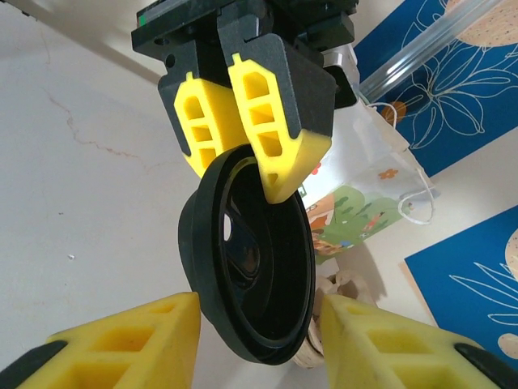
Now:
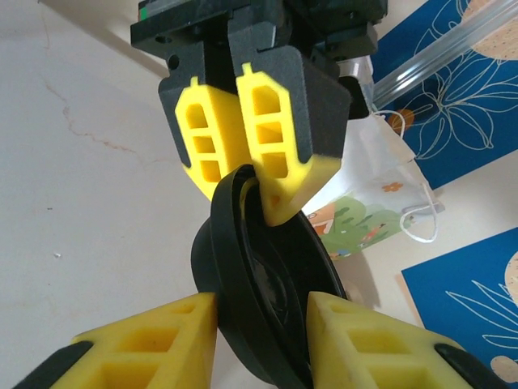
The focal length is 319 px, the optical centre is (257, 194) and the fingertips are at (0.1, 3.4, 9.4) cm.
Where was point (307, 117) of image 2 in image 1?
[294, 96]
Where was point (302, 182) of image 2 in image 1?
[295, 157]
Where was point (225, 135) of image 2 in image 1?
[220, 124]
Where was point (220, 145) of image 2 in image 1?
[216, 133]
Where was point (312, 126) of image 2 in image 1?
[299, 104]
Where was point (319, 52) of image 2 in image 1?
[301, 42]
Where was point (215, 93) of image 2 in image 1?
[209, 86]
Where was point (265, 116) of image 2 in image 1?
[257, 99]
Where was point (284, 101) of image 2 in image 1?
[272, 84]
